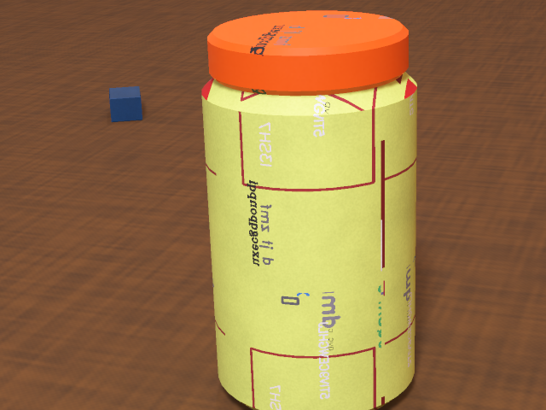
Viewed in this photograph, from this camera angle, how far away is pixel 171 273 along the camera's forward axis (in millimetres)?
510

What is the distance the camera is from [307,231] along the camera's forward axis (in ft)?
1.155

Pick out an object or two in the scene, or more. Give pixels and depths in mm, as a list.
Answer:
- block [125,104]: 755 mm

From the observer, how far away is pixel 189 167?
2.157ft

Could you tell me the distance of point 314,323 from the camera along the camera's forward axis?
14.29 inches

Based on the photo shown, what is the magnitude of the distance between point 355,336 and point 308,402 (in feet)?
0.093

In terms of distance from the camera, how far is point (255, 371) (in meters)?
0.377

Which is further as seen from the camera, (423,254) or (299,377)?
(423,254)

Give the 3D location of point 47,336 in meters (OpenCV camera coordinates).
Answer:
(-0.093, 0.054, 0.453)

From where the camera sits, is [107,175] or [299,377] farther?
[107,175]

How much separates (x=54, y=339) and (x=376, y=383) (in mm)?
145

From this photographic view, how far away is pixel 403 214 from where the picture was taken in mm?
366

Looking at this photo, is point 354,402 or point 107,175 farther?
point 107,175

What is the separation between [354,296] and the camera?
0.362 m

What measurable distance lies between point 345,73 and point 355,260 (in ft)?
0.201

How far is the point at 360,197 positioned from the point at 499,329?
125mm

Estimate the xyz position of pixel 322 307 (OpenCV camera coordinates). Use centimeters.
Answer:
(1.6, 3.4, 36.1)

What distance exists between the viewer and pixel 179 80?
2.839 feet
